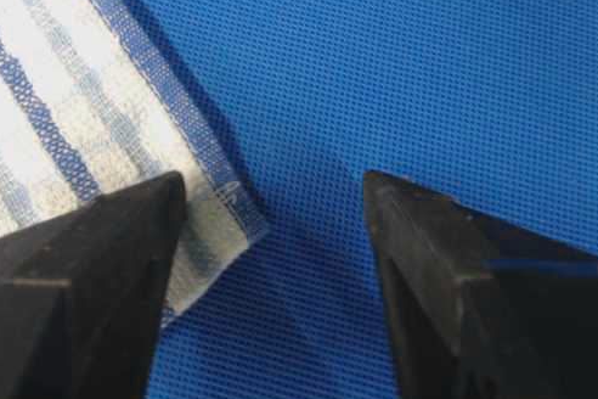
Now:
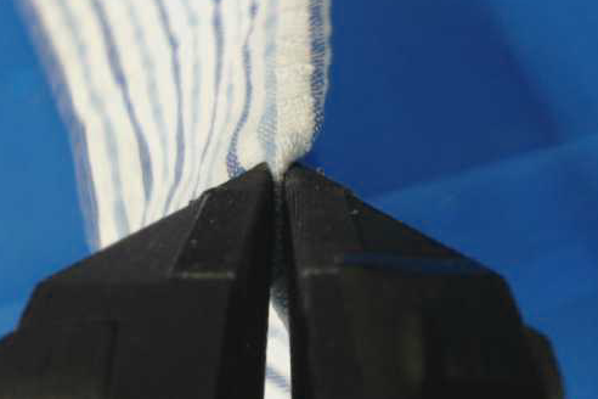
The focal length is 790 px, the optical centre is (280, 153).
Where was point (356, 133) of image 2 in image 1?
out of view
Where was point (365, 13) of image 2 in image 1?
out of view
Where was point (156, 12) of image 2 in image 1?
out of view
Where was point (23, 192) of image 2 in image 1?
out of view
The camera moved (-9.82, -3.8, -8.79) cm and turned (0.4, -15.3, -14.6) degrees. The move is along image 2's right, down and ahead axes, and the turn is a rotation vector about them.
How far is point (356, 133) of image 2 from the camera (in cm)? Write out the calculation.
Match in image 1: out of view, so can't triangulate
Estimated depth ≈ 29.5 cm
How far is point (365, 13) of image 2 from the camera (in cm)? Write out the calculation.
Match in image 1: out of view, so can't triangulate
Estimated depth ≈ 31.2 cm
